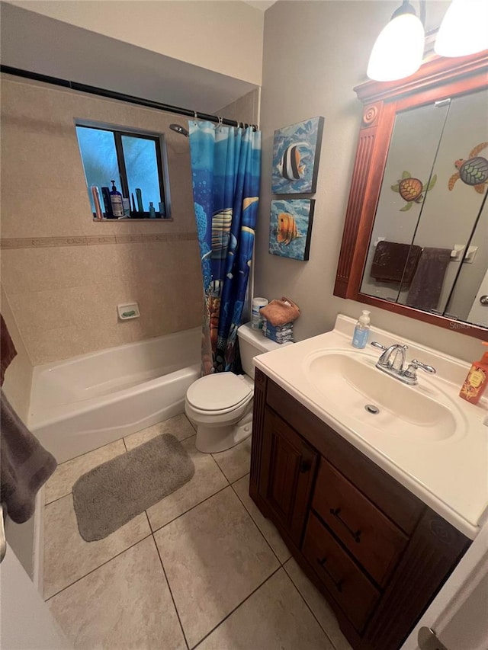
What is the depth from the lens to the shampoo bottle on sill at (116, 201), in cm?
186.0
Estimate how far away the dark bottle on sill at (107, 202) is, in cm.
185.4
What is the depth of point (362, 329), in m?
1.10
